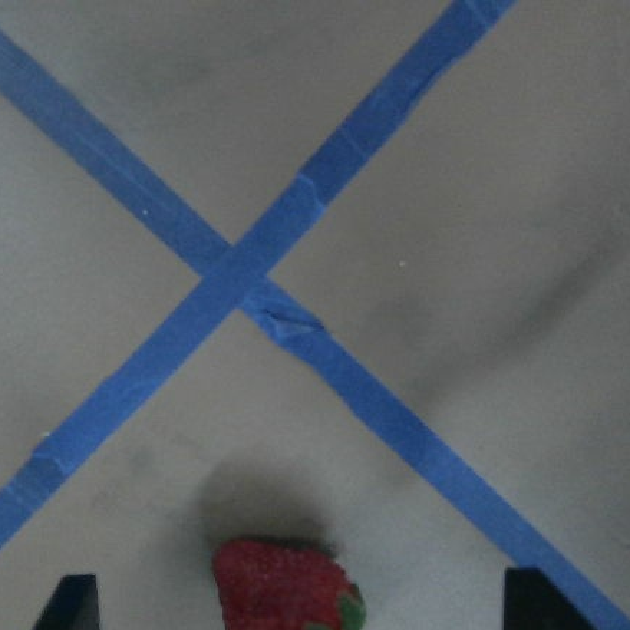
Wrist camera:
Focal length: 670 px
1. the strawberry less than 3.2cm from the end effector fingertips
yes
